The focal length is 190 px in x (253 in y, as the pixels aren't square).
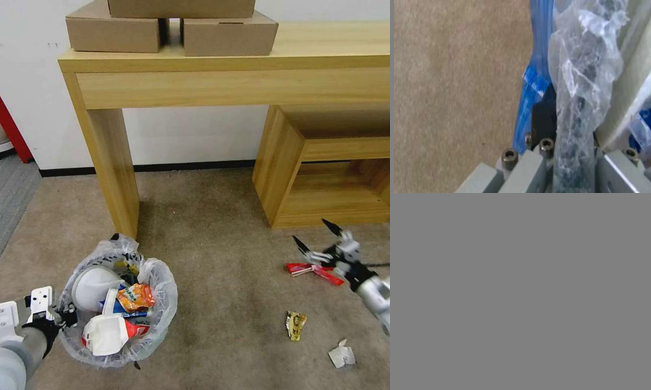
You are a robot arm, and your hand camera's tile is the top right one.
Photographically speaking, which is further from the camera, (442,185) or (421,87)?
(421,87)

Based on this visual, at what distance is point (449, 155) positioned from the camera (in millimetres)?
418

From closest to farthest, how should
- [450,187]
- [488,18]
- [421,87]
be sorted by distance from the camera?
[450,187], [421,87], [488,18]

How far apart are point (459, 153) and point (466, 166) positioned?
0.027 m

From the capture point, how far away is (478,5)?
51.8 cm

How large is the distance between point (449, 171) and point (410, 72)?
0.206m

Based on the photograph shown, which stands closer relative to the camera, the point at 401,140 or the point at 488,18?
the point at 401,140

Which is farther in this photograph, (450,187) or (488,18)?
(488,18)

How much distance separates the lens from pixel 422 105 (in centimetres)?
44.5

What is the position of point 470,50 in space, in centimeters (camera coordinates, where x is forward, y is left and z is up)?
(48.4, 12.9, 8.8)

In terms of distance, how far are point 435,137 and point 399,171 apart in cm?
8.6

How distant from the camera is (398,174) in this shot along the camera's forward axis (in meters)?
0.408

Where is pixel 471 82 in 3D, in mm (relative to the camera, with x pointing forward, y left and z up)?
(461, 122, 25)

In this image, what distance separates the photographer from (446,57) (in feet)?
1.563

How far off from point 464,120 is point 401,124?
0.449 ft

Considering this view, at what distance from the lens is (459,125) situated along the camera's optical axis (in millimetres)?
435

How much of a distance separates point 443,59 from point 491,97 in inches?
5.49

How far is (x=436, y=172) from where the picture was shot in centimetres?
40.9

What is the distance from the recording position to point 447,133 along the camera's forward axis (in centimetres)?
43.0

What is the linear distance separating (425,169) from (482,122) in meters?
0.137

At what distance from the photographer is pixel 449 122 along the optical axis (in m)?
0.436

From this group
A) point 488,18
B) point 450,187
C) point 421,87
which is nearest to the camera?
point 450,187

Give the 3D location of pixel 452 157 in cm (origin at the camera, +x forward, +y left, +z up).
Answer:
(41.7, 15.2, -10.0)
